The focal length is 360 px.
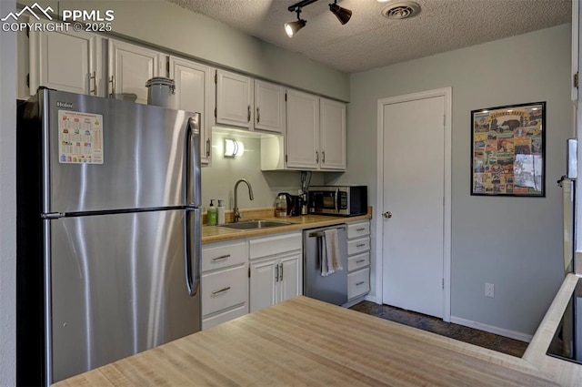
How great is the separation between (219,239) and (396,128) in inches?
85.9

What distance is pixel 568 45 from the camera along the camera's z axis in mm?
2613

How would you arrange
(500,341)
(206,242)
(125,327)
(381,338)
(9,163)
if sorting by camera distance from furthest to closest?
(500,341)
(206,242)
(125,327)
(9,163)
(381,338)

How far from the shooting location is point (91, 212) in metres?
1.59

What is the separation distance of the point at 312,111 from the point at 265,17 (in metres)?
1.15

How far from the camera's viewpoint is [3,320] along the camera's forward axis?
4.48ft

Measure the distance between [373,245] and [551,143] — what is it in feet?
5.83

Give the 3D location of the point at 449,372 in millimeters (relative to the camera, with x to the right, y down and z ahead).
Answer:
(315, 355, 705)

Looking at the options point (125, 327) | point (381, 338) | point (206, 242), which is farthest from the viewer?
point (206, 242)

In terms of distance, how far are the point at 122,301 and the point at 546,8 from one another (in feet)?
10.3

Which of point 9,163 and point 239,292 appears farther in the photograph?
point 239,292

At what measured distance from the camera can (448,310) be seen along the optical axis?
321 centimetres

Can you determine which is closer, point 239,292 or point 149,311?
point 149,311

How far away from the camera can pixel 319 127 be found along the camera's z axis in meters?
3.59

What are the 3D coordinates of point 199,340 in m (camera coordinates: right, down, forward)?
(-0.22, 0.35, 0.86)

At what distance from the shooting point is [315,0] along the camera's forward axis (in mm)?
2191

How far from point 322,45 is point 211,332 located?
2729 mm

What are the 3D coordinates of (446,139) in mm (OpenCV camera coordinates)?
(1409, -485, 3213)

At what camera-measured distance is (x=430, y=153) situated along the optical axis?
10.9ft

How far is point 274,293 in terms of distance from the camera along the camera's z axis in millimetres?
2703

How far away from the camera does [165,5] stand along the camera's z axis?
2.28m

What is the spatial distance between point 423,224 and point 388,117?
1.11 metres

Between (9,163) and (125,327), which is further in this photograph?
(125,327)
